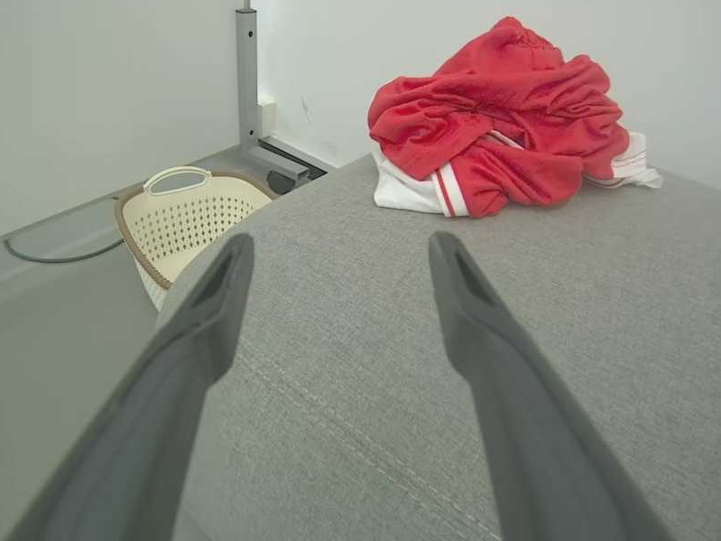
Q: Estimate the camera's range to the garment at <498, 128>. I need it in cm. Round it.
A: About 36 centimetres
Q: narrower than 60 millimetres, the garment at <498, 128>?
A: Nope
